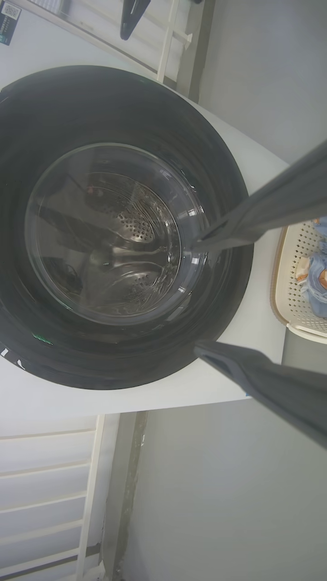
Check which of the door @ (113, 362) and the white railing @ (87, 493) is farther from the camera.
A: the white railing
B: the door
A
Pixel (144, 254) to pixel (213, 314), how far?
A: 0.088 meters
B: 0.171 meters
B
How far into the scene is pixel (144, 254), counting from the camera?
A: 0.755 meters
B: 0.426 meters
B
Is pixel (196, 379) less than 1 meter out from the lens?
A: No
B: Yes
B
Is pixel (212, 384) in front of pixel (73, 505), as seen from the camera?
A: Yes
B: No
A
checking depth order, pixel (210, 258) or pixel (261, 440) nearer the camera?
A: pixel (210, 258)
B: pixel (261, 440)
A
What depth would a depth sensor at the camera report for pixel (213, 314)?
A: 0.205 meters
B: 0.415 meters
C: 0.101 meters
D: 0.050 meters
B
